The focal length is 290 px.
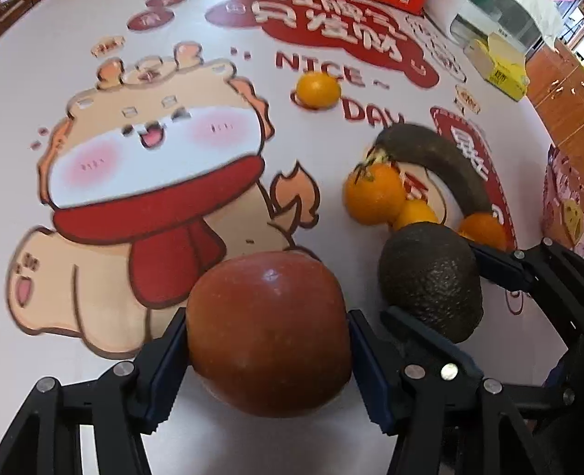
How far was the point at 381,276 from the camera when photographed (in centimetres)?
13.6

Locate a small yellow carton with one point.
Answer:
(498, 63)

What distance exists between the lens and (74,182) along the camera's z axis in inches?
5.71

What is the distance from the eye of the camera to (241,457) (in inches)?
4.71

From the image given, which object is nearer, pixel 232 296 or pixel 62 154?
pixel 232 296

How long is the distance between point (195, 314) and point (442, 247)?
0.373ft

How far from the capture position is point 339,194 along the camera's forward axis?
0.632ft

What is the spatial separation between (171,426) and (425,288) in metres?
0.146

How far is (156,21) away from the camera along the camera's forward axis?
0.733ft

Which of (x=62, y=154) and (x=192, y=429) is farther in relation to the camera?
(x=62, y=154)

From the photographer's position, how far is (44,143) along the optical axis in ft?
0.480

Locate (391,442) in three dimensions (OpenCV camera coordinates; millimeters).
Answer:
(68, 132, 142)

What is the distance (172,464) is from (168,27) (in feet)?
1.235

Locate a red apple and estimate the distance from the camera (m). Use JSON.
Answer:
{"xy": [270, 336], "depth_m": 0.085}

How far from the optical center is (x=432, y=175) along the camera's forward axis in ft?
0.754

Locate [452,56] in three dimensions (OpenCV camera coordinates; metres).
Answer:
(0.308, -0.335, 0.388)

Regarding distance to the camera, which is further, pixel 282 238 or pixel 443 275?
pixel 282 238

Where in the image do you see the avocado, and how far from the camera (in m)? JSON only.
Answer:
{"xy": [428, 285], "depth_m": 0.119}

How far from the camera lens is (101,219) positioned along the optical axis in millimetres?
143

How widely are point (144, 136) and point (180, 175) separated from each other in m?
0.045
